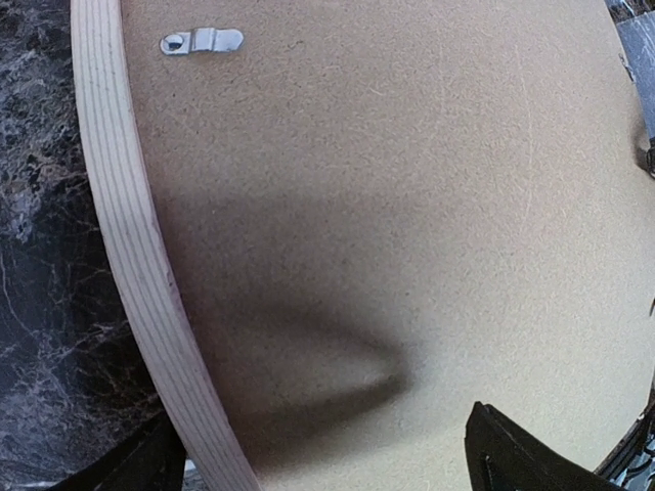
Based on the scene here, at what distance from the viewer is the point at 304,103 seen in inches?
3.81

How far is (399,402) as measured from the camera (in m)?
0.108

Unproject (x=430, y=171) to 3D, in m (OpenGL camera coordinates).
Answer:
(0.036, 0.024, -0.107)

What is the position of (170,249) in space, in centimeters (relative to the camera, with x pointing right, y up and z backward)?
(-4.0, -0.1, -8.9)

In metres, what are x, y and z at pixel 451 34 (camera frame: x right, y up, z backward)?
(0.050, 0.080, -0.108)

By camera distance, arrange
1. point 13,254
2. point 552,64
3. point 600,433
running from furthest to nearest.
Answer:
point 600,433 > point 552,64 > point 13,254

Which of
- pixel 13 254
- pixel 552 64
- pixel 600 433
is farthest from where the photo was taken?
pixel 600 433

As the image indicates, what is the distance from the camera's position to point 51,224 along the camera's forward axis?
8.4 centimetres

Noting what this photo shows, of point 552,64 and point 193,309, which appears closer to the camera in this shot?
point 193,309

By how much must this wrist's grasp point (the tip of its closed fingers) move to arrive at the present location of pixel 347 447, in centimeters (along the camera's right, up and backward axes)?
(0.7, -1.4, -1.3)

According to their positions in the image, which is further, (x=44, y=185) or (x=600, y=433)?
(x=600, y=433)

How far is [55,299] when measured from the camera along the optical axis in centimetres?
8.5

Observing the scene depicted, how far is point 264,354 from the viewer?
0.318ft

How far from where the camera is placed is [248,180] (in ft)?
0.308

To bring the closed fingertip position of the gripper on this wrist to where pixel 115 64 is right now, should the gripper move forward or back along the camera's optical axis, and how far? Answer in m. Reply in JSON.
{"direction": "back", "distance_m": 0.017}

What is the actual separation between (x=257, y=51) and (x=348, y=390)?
0.107 meters

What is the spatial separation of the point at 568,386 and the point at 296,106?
17.1 cm

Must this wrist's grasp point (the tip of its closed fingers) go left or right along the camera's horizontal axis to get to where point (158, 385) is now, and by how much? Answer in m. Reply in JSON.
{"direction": "left", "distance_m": 0.045}

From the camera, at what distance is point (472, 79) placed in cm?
11.1

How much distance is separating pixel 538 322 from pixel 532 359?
0.052 ft

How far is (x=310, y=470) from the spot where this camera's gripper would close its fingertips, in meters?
0.025

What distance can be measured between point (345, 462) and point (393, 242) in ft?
0.252

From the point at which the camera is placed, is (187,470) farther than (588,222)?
No

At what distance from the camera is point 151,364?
0.266 feet

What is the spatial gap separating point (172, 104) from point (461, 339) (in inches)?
4.65

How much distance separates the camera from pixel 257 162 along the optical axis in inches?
3.71

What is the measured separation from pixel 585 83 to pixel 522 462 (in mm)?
176
